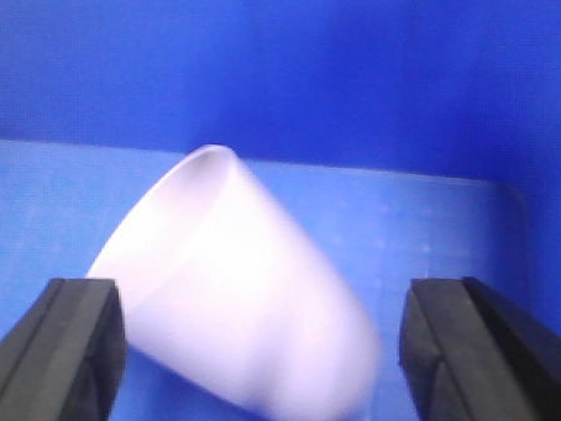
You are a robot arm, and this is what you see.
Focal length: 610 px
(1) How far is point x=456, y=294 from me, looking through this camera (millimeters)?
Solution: The range from the camera to point x=456, y=294 is 116 millimeters.
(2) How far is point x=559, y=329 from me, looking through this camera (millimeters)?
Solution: The range from the camera to point x=559, y=329 is 259 millimeters.
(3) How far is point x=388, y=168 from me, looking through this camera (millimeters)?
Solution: The range from the camera to point x=388, y=168 is 330 millimeters.
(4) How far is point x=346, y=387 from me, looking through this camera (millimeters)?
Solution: The range from the camera to point x=346, y=387 is 243 millimeters.
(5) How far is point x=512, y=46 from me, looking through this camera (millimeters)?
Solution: The range from the camera to point x=512, y=46 is 241 millimeters.
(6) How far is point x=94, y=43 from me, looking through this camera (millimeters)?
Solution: The range from the camera to point x=94, y=43 is 279 millimeters.
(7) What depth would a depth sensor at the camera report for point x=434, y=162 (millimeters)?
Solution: Point x=434, y=162 has a depth from the camera of 318 millimeters.
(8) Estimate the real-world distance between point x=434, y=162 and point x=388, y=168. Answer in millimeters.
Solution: A string stretched from point x=434, y=162 to point x=388, y=168 would measure 24 millimeters.
